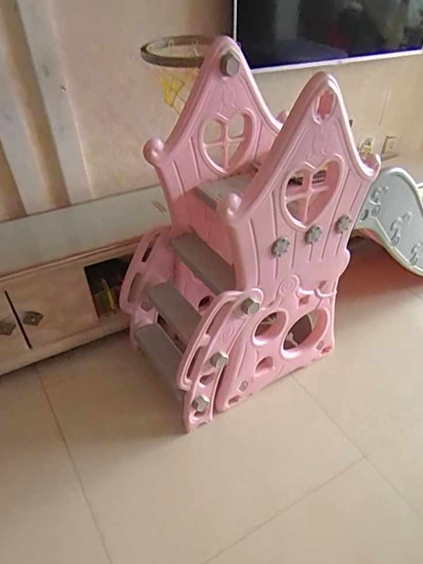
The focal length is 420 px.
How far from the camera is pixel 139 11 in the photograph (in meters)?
1.37

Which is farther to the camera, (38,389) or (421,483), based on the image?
(38,389)

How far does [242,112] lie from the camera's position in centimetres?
122.8

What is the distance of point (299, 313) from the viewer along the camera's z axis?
1270 millimetres

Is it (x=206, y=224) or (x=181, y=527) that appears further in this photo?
(x=206, y=224)

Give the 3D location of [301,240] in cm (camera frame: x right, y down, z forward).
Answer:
(23.3, -10.4, 109.6)

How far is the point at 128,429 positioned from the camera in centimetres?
132.4

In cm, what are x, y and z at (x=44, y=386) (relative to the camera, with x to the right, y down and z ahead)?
(-53.4, 34.2, 138.8)

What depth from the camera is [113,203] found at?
1516 mm

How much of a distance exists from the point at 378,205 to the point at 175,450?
943 millimetres

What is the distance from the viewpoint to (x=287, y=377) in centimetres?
143.8

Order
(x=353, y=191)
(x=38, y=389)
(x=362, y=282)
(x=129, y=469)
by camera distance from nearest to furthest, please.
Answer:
(x=353, y=191), (x=129, y=469), (x=38, y=389), (x=362, y=282)

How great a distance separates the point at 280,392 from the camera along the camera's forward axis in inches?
55.17

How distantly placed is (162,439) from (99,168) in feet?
3.15

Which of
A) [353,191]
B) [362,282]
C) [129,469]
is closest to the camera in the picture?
[353,191]

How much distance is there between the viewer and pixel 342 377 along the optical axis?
1.43m

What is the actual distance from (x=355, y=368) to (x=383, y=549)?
590mm

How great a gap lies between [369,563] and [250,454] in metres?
0.43

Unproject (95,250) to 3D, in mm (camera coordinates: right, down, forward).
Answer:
(-372, -97, 1435)

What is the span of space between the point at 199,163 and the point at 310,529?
41.79 inches

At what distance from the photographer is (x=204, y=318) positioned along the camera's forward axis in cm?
110.9

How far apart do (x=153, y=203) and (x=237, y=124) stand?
0.43 m
